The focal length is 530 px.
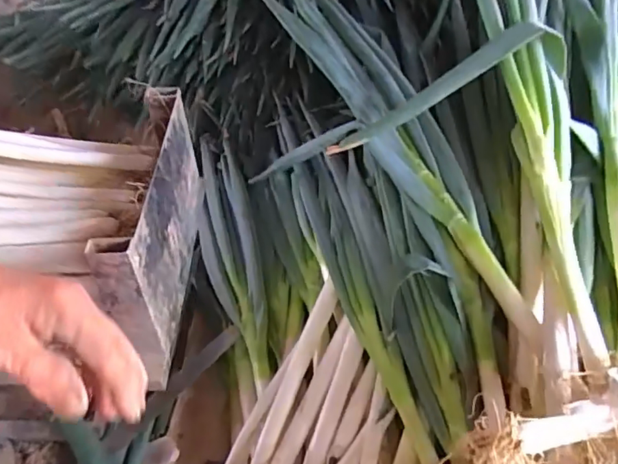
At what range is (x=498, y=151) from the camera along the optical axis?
732mm

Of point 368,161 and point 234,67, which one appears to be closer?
point 368,161

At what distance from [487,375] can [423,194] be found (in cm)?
22.4

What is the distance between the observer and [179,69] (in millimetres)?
1084

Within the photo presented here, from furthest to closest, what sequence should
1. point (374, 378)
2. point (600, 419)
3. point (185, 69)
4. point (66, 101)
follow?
point (66, 101) → point (185, 69) → point (374, 378) → point (600, 419)

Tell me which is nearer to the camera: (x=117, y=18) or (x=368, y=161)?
(x=368, y=161)

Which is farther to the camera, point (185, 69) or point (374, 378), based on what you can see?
point (185, 69)

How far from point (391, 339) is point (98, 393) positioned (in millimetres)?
357

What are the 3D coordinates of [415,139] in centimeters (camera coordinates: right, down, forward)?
(13.7, -11.8, 67.9)

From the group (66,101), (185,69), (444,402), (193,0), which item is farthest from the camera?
(66,101)

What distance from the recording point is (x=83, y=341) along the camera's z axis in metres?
0.30

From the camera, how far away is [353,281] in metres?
0.73

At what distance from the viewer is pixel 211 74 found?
1.07 m

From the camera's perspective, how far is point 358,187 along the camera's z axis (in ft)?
2.64

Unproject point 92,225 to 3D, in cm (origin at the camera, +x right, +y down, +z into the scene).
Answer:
(-22.4, -0.7, 55.0)

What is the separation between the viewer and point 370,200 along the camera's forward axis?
78.1cm

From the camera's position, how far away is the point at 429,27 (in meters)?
1.01

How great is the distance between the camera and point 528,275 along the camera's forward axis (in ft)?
2.73

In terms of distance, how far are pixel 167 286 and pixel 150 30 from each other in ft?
2.26

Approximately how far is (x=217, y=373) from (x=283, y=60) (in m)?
0.60

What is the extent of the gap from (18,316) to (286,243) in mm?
584

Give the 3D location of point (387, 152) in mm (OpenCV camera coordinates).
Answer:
(98, -99, 666)

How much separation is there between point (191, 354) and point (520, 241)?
0.52 m
